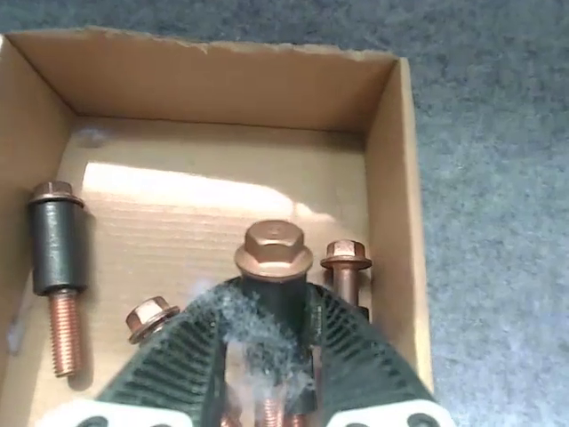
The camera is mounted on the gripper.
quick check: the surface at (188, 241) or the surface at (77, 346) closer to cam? The surface at (77, 346)
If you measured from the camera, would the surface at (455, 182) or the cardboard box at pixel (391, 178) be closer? The cardboard box at pixel (391, 178)
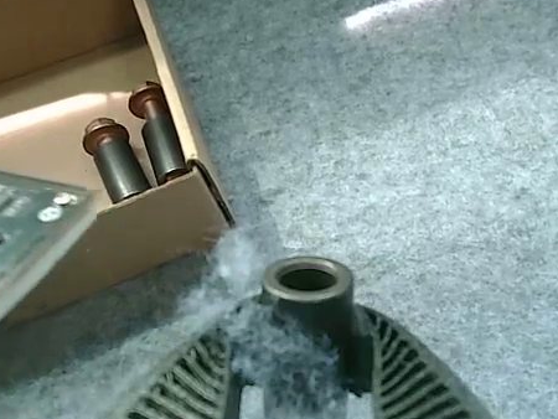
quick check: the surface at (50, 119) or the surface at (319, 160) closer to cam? The surface at (319, 160)
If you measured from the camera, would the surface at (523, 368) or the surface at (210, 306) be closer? The surface at (523, 368)
